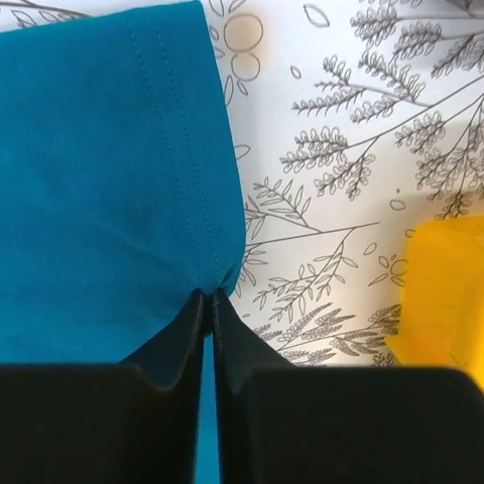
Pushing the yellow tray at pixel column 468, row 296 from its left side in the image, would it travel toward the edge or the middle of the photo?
the edge
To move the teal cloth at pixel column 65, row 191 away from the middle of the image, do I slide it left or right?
left
